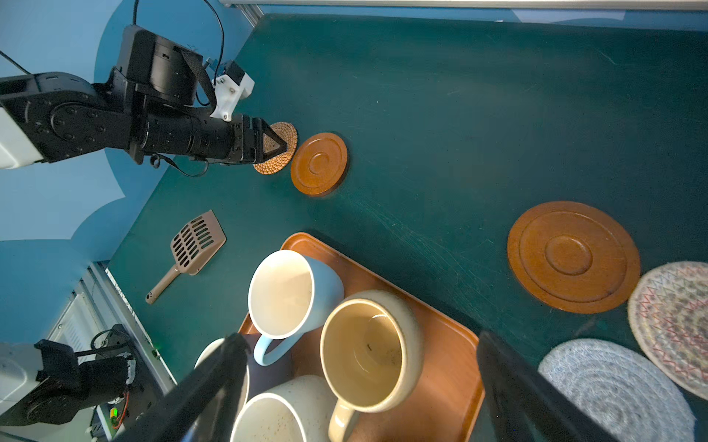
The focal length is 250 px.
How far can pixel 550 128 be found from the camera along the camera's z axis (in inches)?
12.39

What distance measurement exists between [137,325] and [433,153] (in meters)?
0.623

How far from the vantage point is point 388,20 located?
48.9 centimetres

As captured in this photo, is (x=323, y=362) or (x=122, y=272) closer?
(x=323, y=362)

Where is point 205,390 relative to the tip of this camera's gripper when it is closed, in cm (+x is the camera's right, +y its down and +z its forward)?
(-4.2, 0.0, -2.3)

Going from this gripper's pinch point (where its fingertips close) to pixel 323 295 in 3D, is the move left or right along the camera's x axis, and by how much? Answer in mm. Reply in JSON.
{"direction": "left", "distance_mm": 32}

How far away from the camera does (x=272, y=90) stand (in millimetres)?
558

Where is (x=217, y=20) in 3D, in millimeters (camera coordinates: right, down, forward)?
(-345, -430, 621)

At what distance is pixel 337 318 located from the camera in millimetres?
251

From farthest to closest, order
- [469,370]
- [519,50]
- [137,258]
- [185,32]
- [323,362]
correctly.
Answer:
[185,32] > [137,258] > [519,50] > [469,370] > [323,362]

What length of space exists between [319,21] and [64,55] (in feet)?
1.629

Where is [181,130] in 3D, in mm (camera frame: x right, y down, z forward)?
(-213, -85, 305)

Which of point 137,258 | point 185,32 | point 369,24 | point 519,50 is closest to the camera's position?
point 519,50

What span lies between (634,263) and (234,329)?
505 mm

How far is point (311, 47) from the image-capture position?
0.553 m

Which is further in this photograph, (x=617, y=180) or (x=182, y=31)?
(x=182, y=31)

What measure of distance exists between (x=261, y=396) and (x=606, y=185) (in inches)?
16.50

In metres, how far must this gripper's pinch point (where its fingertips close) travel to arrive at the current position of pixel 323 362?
0.171

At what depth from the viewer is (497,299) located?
27.9cm

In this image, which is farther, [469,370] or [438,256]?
[438,256]

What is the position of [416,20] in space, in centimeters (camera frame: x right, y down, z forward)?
(11.3, -31.9, 46.0)

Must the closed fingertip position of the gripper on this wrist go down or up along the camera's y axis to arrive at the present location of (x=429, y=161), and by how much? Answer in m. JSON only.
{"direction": "up", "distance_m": 0.109}

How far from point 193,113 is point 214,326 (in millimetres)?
312

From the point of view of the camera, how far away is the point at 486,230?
11.97 inches

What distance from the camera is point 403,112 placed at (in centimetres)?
40.5

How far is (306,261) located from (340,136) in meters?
0.246

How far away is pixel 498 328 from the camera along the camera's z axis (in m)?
0.271
